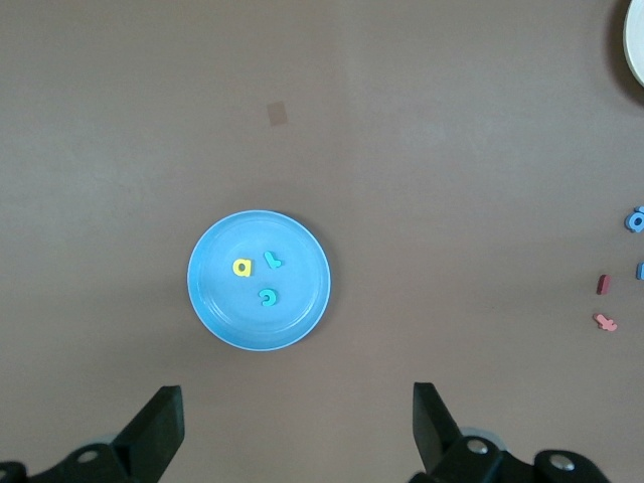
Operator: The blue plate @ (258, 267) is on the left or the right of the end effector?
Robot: Left.
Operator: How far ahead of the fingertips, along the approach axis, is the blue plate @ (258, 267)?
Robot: 39.2 centimeters.
